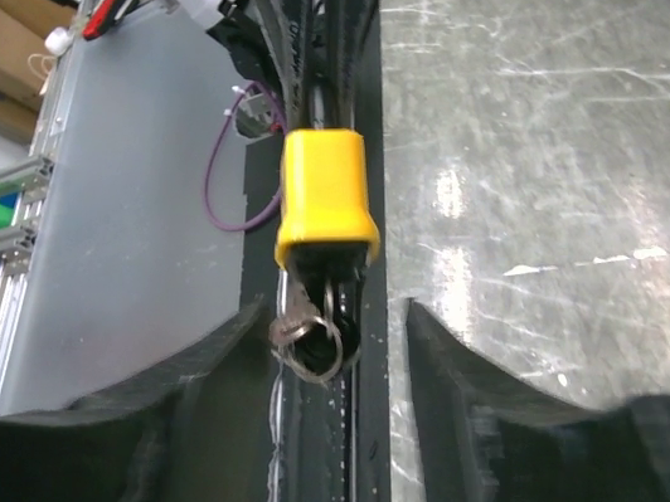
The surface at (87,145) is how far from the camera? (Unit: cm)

74.8

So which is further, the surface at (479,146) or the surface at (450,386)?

surface at (479,146)

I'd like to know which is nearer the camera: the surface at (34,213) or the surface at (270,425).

surface at (270,425)

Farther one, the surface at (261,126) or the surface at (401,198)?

surface at (261,126)

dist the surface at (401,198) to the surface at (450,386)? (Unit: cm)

38.8

